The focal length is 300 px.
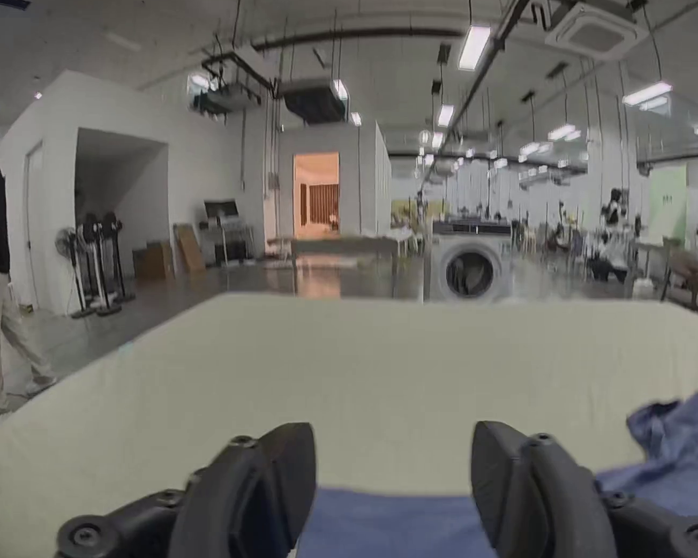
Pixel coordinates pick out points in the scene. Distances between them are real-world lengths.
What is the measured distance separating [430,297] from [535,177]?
7178mm

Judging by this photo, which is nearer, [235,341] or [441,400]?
[441,400]

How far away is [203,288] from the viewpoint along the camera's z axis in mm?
3975

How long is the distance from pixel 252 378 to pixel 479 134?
8.998 meters

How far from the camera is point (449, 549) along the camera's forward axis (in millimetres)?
204

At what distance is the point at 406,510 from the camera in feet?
0.852

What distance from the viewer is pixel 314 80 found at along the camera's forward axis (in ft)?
16.670

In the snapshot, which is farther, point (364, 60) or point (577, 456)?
point (364, 60)

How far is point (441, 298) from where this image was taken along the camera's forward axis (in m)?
2.102

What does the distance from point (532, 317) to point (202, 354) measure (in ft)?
3.042

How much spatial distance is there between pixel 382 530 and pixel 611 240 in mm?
5503

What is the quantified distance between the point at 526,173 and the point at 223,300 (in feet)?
28.372

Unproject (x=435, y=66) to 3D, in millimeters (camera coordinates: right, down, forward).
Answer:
(2198, -6004, 6915)

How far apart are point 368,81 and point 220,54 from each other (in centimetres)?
527.1

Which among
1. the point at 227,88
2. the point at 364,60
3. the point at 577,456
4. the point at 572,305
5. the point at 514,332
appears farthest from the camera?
the point at 364,60

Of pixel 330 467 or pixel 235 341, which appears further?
pixel 235 341

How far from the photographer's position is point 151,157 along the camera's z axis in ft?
14.961

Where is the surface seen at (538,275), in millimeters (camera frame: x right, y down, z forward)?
(3100, -84, 4333)

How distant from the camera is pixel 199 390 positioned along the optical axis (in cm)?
50.1

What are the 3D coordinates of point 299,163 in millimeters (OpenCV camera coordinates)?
(-1275, -2861, 7204)

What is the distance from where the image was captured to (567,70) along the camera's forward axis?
5436 millimetres

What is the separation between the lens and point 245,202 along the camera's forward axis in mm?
6502

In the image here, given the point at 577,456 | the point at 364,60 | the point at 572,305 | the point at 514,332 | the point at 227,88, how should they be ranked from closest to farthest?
the point at 577,456 → the point at 514,332 → the point at 572,305 → the point at 227,88 → the point at 364,60
